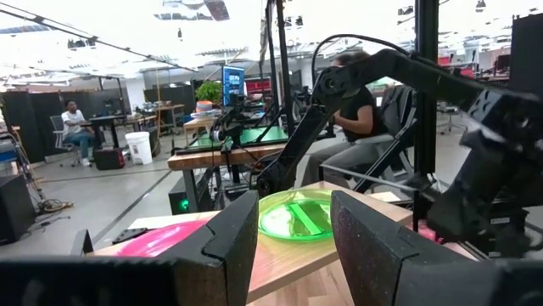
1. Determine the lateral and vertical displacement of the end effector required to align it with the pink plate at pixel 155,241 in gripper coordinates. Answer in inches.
left: 6.1in, then down: 6.2in
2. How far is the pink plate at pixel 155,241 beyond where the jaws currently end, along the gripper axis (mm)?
181mm
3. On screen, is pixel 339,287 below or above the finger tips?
below
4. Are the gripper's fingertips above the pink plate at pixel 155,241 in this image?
yes
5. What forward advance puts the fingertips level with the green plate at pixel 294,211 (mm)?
257mm
